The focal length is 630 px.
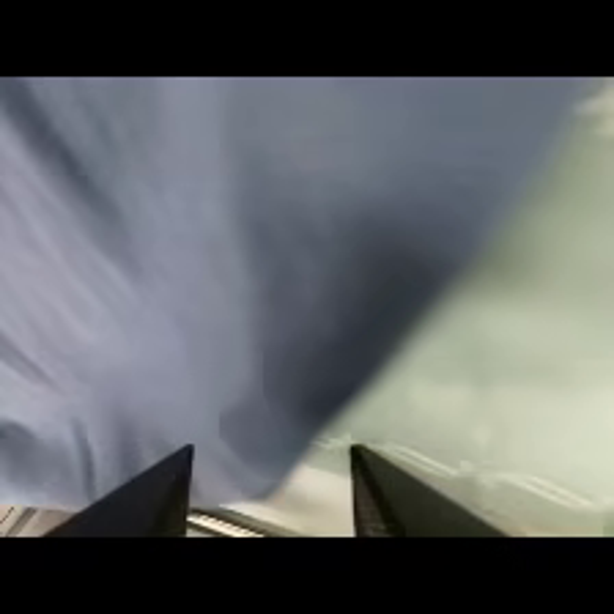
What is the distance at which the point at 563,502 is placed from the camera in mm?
189

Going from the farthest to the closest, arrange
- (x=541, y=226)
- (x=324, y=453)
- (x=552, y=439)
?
1. (x=324, y=453)
2. (x=552, y=439)
3. (x=541, y=226)

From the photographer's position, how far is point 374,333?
0.570 feet

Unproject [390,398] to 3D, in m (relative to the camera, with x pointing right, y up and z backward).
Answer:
(0.038, -0.018, -0.191)

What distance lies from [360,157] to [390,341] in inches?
2.21

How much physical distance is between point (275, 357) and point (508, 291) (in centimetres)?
8.1

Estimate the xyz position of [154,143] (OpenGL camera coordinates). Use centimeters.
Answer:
(-2.9, 5.1, -16.1)

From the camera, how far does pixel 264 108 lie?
0.139 meters

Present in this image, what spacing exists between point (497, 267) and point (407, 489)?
2.31 inches

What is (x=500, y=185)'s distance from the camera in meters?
0.126

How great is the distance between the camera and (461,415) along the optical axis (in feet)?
0.597

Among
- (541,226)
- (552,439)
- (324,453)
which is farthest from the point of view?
(324,453)

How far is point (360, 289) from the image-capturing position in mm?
164

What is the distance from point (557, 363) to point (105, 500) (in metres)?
0.113

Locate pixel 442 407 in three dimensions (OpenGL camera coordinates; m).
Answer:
(0.051, -0.019, -0.183)

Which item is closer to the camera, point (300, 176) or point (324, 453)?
point (300, 176)

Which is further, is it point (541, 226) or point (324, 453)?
point (324, 453)

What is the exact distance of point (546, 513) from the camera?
19.7 centimetres

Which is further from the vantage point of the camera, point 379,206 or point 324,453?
point 324,453

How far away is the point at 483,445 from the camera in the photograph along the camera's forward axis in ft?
0.613

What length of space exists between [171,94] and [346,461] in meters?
0.140

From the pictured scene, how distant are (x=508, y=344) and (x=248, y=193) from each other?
7.5cm

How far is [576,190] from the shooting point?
119 mm
